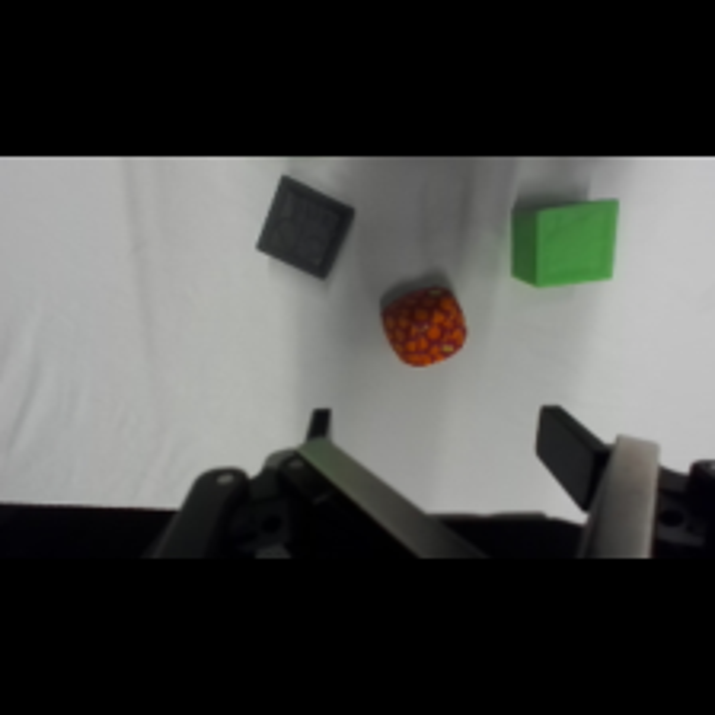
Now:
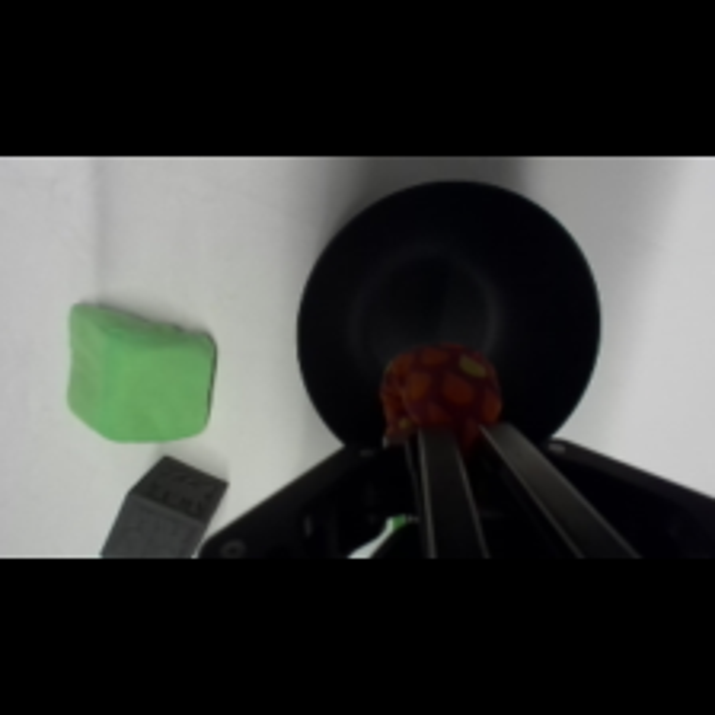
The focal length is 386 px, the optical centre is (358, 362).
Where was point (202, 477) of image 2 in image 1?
[332, 198]
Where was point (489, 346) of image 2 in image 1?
out of view
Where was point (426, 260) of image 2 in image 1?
out of view
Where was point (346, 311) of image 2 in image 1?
out of view
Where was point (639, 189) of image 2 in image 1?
out of view
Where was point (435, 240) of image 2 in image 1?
out of view
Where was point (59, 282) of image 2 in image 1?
out of view
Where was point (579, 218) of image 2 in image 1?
out of view
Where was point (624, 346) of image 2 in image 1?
out of view
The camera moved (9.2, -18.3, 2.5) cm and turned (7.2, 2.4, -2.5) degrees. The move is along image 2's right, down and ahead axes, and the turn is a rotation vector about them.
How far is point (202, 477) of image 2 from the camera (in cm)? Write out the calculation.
Same point in image 1: (332, 198)
Lens distortion: small
With the camera's turn undone = (332, 198) rotated by (-7.2, -2.4, 2.5) degrees = (323, 251)
Shift in y = 251 - 477 = -226 px
Pixels from centre = 251 - 362 = -111 px
Depth = (focal length × move down - pixels from centre × move ahead) / shift = (386 × (-18.3) - (-111) × 2.5) / (-226) = (-7063.8 - (-277.5)) / (-226) = -6786.3 / (-226) = 30.0 cm
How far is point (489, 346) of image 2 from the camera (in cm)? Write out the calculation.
Same point in image 1: out of view, so can't triangulate
Estimated depth ≈ 28.5 cm
